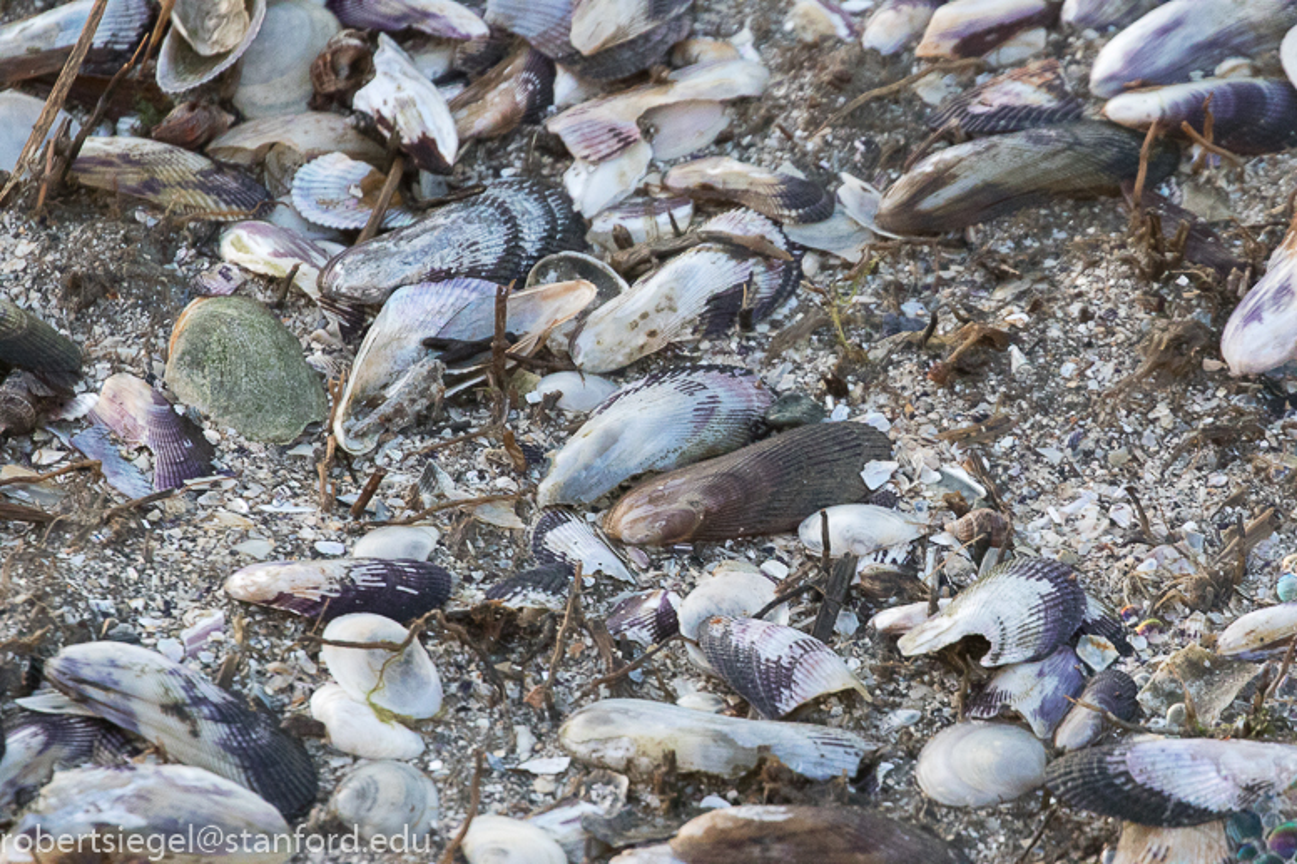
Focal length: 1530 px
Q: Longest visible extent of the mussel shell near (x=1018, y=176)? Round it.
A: 9 centimeters
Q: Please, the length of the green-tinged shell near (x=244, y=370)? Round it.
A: 5 centimeters
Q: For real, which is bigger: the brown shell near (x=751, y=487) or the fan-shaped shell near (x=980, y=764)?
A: the brown shell
